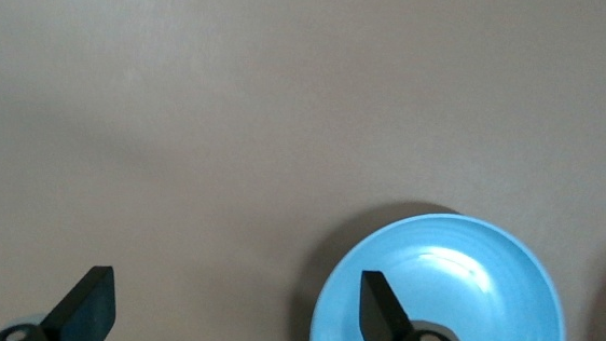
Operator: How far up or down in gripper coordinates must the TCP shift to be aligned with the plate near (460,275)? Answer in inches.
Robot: The gripper should go 2.8 inches down.
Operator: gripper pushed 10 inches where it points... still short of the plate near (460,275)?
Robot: No
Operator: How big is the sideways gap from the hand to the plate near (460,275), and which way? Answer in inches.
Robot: Maybe 6.7 inches to the right.
